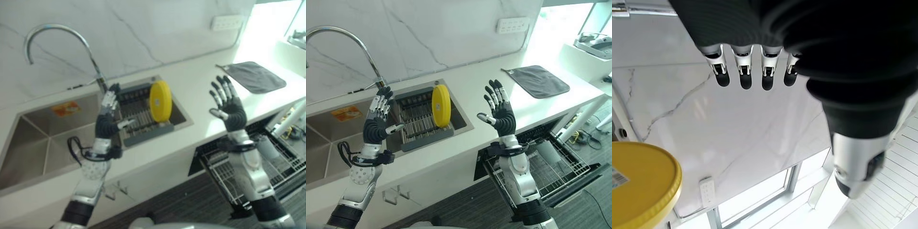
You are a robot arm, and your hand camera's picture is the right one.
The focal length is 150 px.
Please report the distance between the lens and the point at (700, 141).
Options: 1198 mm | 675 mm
675 mm
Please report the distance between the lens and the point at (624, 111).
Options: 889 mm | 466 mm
466 mm
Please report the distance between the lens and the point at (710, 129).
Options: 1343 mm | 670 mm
670 mm
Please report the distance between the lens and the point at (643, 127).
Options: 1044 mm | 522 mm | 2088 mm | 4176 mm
522 mm
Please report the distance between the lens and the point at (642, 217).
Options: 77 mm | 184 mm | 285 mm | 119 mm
184 mm
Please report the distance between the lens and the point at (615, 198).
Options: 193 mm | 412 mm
193 mm
